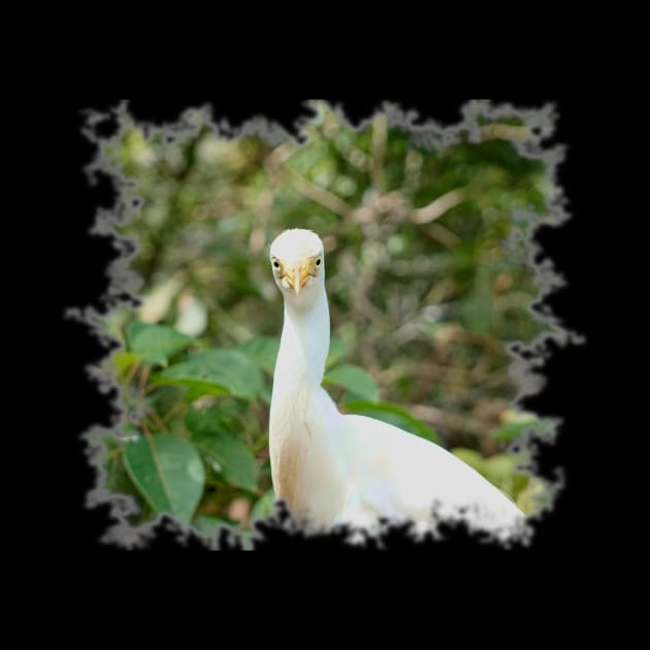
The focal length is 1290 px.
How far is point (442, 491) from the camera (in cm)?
106.6
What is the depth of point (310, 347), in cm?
104.8
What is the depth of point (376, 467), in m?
1.08
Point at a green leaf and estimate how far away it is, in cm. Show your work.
Location: (216, 375)
Edge pixels: (152, 377), (262, 378)
Apparent size = √((262 − 152)² + (378 − 377)²) = 110 px
Real size ≈ 10.5 cm
Distance = focal length × real size ÷ apparent size = 1290 × 10.5 ÷ 110 = 123.1 cm
